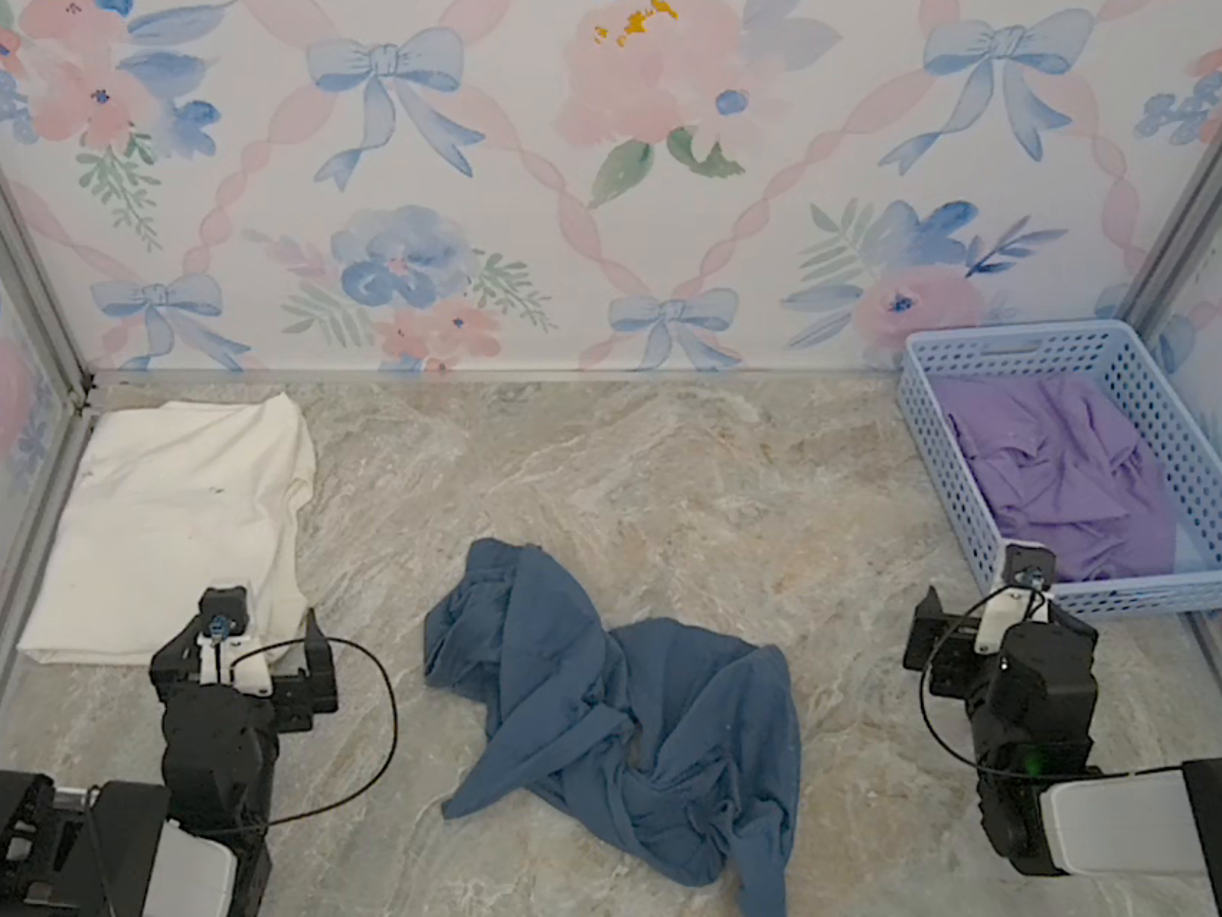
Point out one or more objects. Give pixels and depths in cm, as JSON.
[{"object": "purple t-shirt in basket", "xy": [1045, 454], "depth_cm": 113.3}]
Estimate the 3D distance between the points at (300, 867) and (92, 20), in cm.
75.0
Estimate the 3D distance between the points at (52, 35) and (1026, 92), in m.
0.884
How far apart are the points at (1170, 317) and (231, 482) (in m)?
1.013
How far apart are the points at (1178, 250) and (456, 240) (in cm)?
74.0
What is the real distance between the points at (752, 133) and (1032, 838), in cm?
66.5
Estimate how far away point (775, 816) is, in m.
0.847
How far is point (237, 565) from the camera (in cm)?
104.2
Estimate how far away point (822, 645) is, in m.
1.018
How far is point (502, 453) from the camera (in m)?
1.168
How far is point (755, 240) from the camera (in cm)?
112.8
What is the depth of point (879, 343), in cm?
122.3
